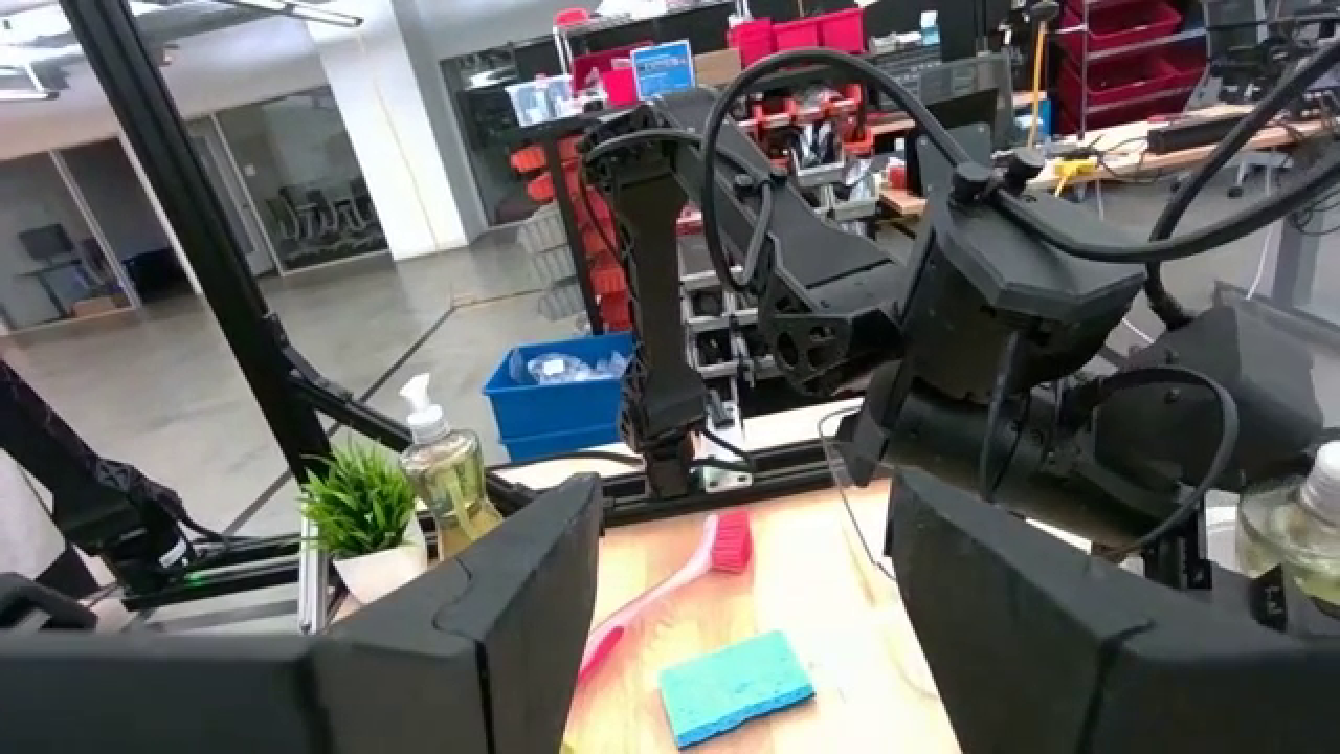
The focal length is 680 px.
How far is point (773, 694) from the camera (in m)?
0.473
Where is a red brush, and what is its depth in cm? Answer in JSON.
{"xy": [723, 551], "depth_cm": 61.7}
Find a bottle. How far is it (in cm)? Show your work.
Location: (444, 457)
Edges: (408, 477), (481, 445)
Apparent size = √((481 - 408)² + (477 - 445)²) = 80 px
True size ≈ 6.0 cm
Distance from the camera = focal length × true size / apparent size = 680 × 6.0 / 80 = 51.0 cm
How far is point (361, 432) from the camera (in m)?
0.680
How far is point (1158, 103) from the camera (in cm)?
444.4
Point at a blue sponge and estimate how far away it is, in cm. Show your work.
Location: (738, 683)
Edges: (667, 711), (799, 664)
Apparent size = √((799 - 667)² + (711 - 664)²) = 140 px
True size ≈ 10.1 cm
Distance from the camera = focal length × true size / apparent size = 680 × 10.1 / 140 = 49.1 cm
